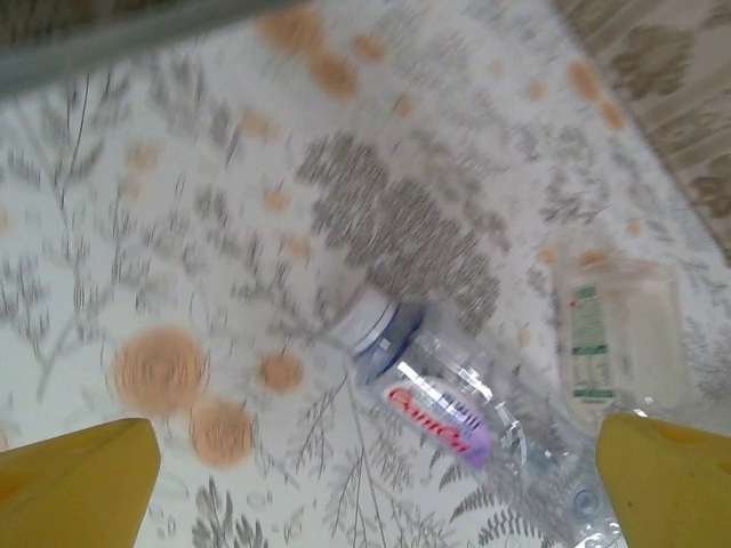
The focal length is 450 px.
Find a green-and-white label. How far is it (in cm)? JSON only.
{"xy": [592, 385], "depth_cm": 26.7}
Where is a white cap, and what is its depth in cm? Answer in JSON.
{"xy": [361, 320], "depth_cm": 20.7}
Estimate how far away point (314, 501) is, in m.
0.217
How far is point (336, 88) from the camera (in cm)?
28.3
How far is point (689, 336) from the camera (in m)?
0.364
